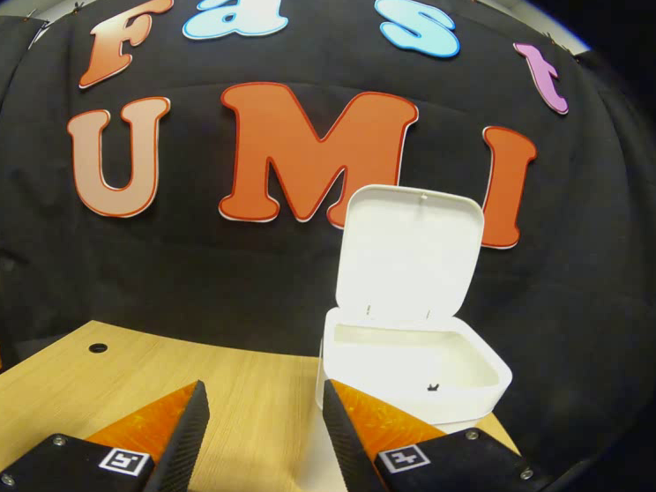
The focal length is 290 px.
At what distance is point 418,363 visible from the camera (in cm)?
37.6

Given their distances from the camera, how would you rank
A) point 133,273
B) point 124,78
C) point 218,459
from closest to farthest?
point 218,459 < point 124,78 < point 133,273

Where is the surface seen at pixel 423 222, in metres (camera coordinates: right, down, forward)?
(0.122, -0.034, 0.342)

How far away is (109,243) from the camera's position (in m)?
0.526

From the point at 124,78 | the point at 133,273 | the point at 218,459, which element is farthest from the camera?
the point at 133,273

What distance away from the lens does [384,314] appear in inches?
14.90

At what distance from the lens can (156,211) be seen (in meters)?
0.508

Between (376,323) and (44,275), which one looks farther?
(44,275)

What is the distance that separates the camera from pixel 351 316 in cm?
36.1

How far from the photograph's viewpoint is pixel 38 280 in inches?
17.12

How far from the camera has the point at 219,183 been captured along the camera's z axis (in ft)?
1.637

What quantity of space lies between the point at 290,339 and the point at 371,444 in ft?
1.883

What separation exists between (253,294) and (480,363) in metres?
0.466

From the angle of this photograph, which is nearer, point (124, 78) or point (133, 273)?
point (124, 78)

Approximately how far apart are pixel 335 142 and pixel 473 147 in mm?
287

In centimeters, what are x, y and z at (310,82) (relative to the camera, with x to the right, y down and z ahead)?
(-1.0, -34.6, 44.5)

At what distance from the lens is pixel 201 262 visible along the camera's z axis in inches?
21.77

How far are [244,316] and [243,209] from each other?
0.275 m

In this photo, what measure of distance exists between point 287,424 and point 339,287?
30.3 cm

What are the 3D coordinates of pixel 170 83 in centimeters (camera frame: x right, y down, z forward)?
(-28.7, -38.8, 41.4)

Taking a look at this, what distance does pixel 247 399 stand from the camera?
0.448 metres

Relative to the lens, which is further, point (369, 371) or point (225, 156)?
point (225, 156)

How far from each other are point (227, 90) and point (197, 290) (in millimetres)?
491
